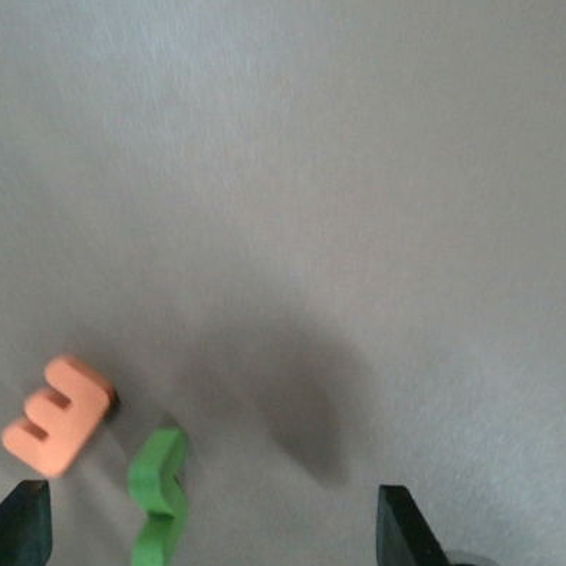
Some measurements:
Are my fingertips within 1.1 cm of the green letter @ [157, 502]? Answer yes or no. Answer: no
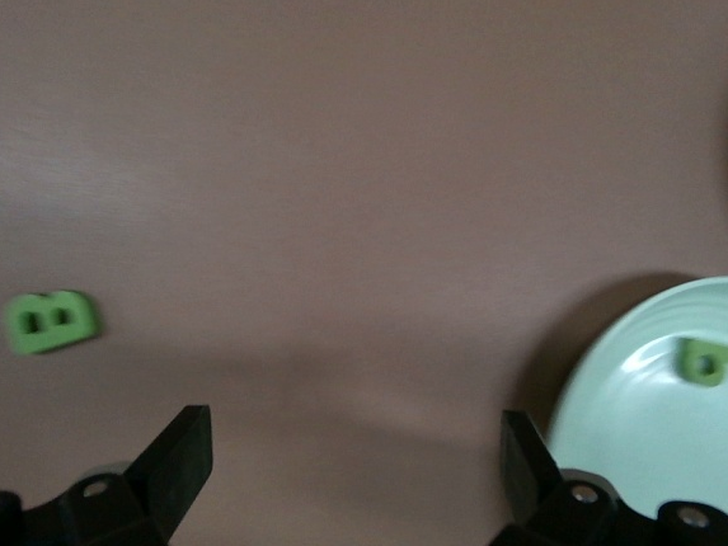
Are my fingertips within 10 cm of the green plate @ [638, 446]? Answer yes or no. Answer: no
